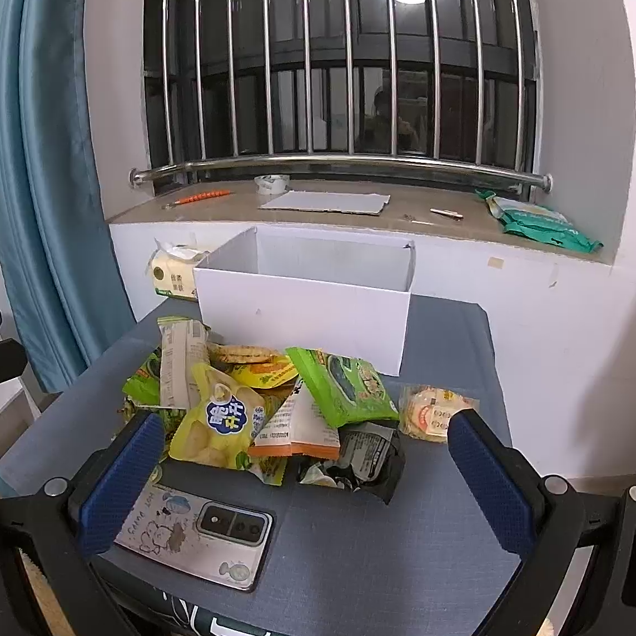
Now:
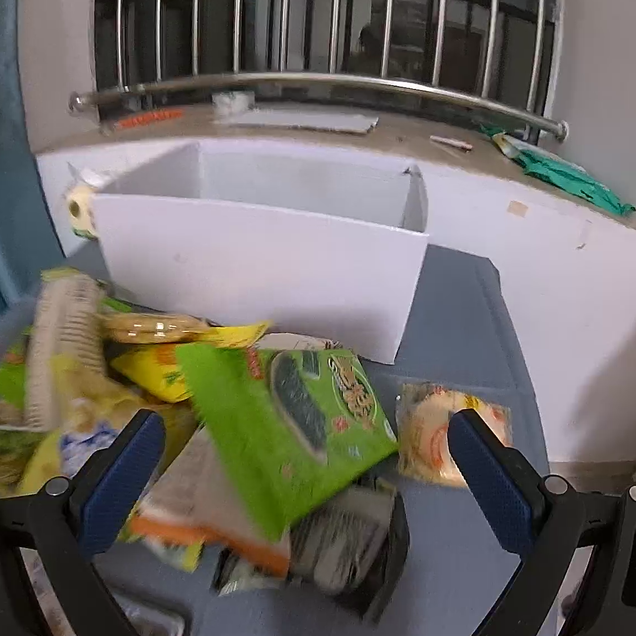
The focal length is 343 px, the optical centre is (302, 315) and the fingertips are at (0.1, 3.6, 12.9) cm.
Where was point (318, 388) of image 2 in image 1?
[351, 375]
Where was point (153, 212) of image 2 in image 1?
[242, 283]
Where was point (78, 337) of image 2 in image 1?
[197, 358]
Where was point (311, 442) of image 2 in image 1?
[348, 396]
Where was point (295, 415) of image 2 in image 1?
[340, 383]
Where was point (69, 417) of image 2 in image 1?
[213, 393]
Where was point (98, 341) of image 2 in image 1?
[209, 362]
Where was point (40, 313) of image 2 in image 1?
[166, 344]
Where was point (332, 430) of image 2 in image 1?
[358, 395]
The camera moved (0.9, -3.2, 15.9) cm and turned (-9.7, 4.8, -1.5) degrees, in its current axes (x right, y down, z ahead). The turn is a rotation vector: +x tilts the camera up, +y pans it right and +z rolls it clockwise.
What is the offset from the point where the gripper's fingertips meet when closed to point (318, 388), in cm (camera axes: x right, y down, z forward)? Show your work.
Match in image 1: (351, 375)
Lens distortion: small
With the camera's turn undone = (351, 375) rotated by (9.7, -4.8, 1.5) degrees = (321, 317)
Shift in y = 317 - 388 = -71 px
Pixels from centre = 317 - 315 = 2 px
Depth = (focal length · move down - pixels from centre · move ahead) / shift = (343 · (-3.2) - 2 · 15.9) / (-71) = (-1097.6 - 31.8) / (-71) = -1129.4 / (-71) = 15.9 cm
Right of the camera = (x - centre x) · depth / focal length = (318 - 302) · 15.9 / 343 = 0.7 cm
Down from the camera = (y - centre y) · depth / focal length = (388 - 315) · 15.9 / 343 = 3.4 cm
From the fingertips = (right, down, depth) - fingertips = (0.7, 3.4, 15.9) - (0.1, 3.6, 12.9) = (0.6, -0.2, 3.0) cm
Between the fingers? no
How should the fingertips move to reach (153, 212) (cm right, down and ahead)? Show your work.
Match in image 1: (242, 283)
Lens distortion: too large to triangulate
Depth ≈ 23.8 cm
Right of the camera ≈ -11.5 cm
Down from the camera ≈ -7.9 cm
From the fingertips = (right, down, depth) - fingertips = (-11.5, -7.9, 23.8) - (0.1, 3.6, 12.9) = (-11.6, -11.5, 10.9) cm
Between the fingers? no
